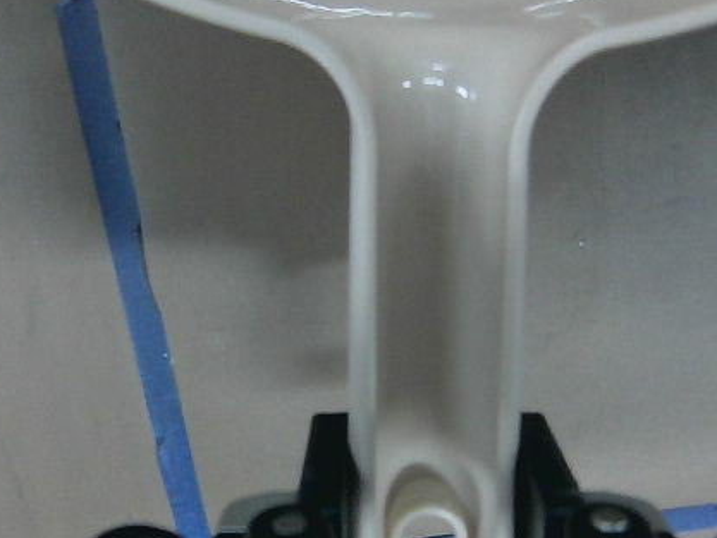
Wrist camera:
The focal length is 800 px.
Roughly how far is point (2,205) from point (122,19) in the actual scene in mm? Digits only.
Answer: 59
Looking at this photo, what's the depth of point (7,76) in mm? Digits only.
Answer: 206
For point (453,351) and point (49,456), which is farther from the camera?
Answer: point (49,456)
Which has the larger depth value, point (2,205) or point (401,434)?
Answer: point (2,205)
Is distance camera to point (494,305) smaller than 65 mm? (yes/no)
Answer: No.
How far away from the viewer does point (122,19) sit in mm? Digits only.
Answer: 204
